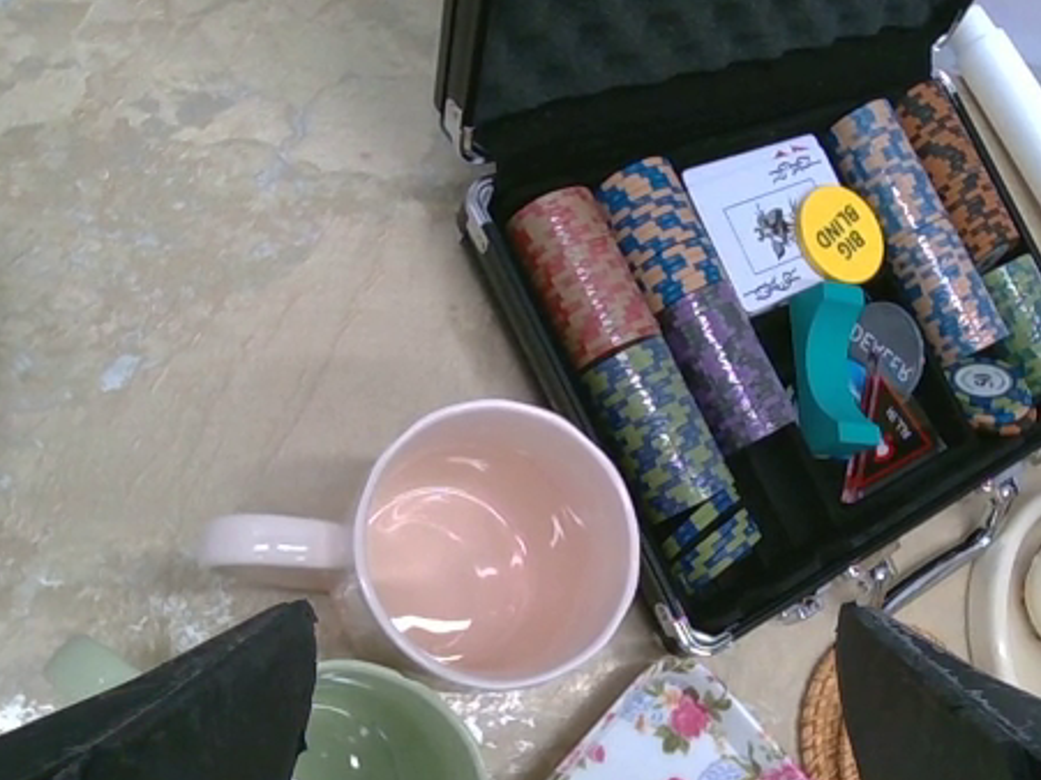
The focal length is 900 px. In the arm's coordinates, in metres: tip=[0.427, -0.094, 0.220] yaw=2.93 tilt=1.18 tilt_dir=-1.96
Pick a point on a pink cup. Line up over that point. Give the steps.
Pink cup: pixel (485, 548)
Spot straight below the gripper: (429, 676)
Gap right in the picture ≈ 0.034 m
Gap up in the picture ≈ 0.055 m
Picture right, in the arm's axes = (cos(yaw), sin(yaw)) = (cos(2.93), sin(2.93)) = (-0.978, 0.210)
Picture up, in the arm's axes = (-sin(yaw), cos(yaw)) = (-0.210, -0.978)
Move = gap right × picture right + gap up × picture up = 0.034 × (-0.978, 0.210) + 0.055 × (-0.210, -0.978) = (-0.045, -0.047) m
New position = tip + move = (0.427, -0.094) + (-0.045, -0.047) = (0.382, -0.141) m
Length of the move = √((-0.045)² + (-0.047)²) = 0.065 m
Lined up to begin with (within 0.02 m)? 0.065 ≥ 0.02, so no
